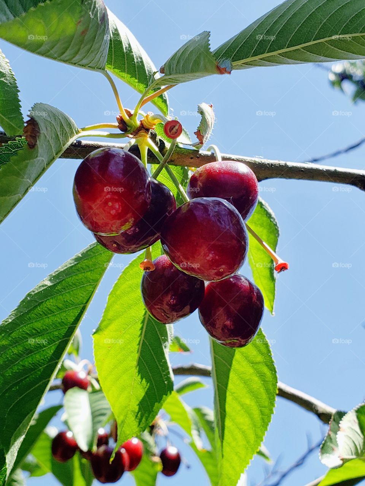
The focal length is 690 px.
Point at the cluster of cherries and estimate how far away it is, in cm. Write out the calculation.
Location: (180, 237)
Opposite edges: (91, 153), (260, 318)
Size in the image = √((260 - 91)² + (318 - 153)²) = 236 px
Actual size ≈ 6.8 cm
Distance = focal length × actual size / size in the image = 690 × 6.8 / 236 = 19.9 cm
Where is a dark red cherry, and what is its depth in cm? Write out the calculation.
Location: (206, 238)
Opposite edges: (166, 220), (245, 255)
Size in the image = √((245 - 166)² + (255 - 220)²) = 86 px
Actual size ≈ 2.4 cm
Distance = focal length × actual size / size in the image = 690 × 2.4 / 86 = 19.3 cm
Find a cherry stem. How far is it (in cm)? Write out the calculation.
Location: (168, 171)
Opposite edges: (147, 139), (188, 201)
Size in the image = √((188 - 147)² + (201 - 139)²) = 74 px
Actual size ≈ 2.3 cm
Distance = focal length × actual size / size in the image = 690 × 2.3 / 74 = 21.4 cm
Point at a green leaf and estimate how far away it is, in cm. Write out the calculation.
Location: (132, 355)
Opposite edges: (128, 265), (137, 434)
Size in the image = √((137 - 128)² + (434 - 265)²) = 169 px
Actual size ≈ 6.3 cm
Distance = focal length × actual size / size in the image = 690 × 6.3 / 169 = 25.7 cm
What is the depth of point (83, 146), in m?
0.213
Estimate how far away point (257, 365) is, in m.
0.250
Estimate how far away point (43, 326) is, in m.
0.239
